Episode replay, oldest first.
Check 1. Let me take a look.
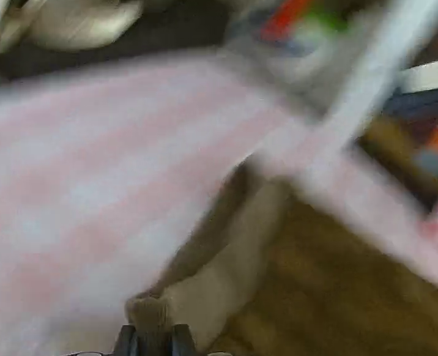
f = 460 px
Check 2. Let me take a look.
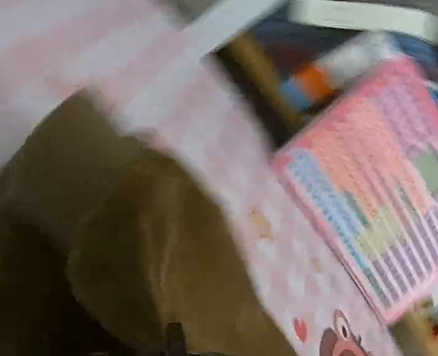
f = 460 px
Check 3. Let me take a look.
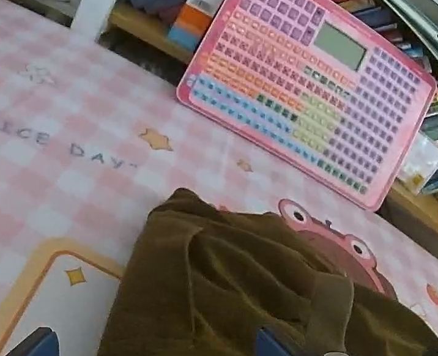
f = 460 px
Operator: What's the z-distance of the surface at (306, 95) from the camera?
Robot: The range from the camera to the surface at (306, 95) is 55.4 cm.
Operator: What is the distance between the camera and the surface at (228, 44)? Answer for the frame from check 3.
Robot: The z-distance from the camera to the surface at (228, 44) is 53.1 cm.
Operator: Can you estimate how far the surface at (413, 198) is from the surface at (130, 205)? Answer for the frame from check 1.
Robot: Straight-line distance, the surface at (130, 205) to the surface at (413, 198): 36.3 cm.
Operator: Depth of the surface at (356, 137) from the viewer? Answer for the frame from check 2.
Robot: The depth of the surface at (356, 137) is 50.4 cm.
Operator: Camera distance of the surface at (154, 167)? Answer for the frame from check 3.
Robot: The surface at (154, 167) has a depth from the camera of 40.3 cm.
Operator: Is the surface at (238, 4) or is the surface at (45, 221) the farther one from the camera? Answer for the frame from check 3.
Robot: Between the surface at (238, 4) and the surface at (45, 221), the one lying at greater depth is the surface at (238, 4).
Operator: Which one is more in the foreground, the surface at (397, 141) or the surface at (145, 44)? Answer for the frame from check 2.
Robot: Between the surface at (145, 44) and the surface at (397, 141), the nearer to the camera turns out to be the surface at (145, 44).
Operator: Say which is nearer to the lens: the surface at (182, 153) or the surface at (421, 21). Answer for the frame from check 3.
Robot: Looking at the surface at (182, 153) and the surface at (421, 21), the camera sits closer to the surface at (182, 153).
